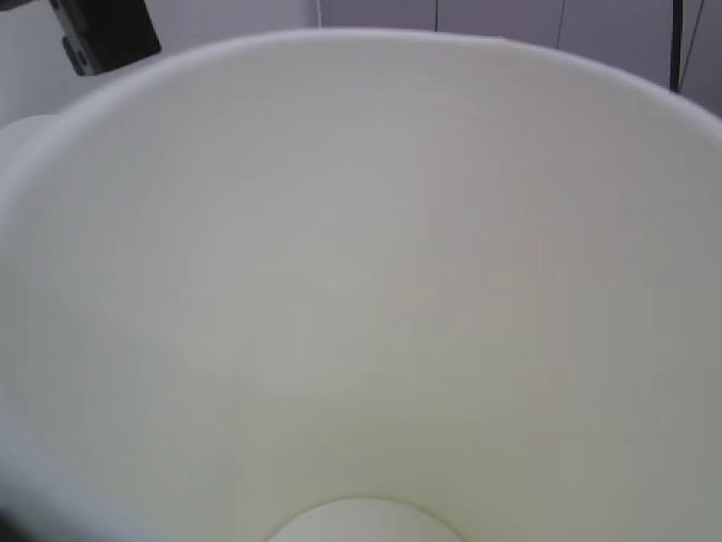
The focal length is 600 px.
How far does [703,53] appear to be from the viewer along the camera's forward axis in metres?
1.01

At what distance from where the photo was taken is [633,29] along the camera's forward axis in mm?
1075

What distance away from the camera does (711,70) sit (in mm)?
1016

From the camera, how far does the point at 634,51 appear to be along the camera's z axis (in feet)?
3.60

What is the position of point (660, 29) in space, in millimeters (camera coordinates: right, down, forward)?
(541, -436, 1072)

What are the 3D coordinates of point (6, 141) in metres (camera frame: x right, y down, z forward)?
(-0.349, -0.128, 0.601)

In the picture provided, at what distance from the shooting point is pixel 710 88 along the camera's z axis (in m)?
1.03

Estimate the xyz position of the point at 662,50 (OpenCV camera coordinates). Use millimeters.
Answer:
(556, -406, 1093)

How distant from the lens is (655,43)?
1.09 meters

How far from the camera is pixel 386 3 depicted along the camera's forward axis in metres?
1.09

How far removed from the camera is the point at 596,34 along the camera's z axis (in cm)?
108.1

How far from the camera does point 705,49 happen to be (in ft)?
3.30
